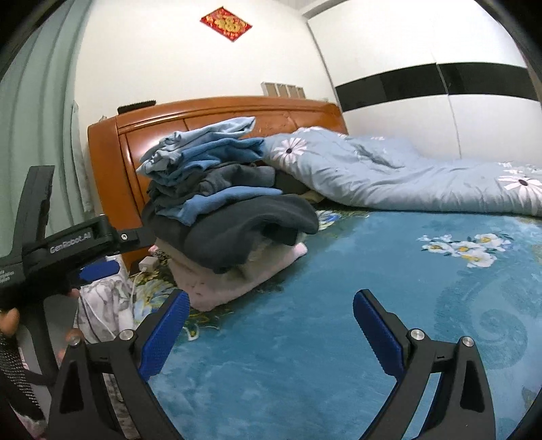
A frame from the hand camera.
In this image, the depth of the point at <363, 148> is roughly 84.6 centimeters.
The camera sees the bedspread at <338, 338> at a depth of 24.9 centimeters.
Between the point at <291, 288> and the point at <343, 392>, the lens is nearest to the point at <343, 392>.
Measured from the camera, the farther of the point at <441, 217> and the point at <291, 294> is the point at <441, 217>.
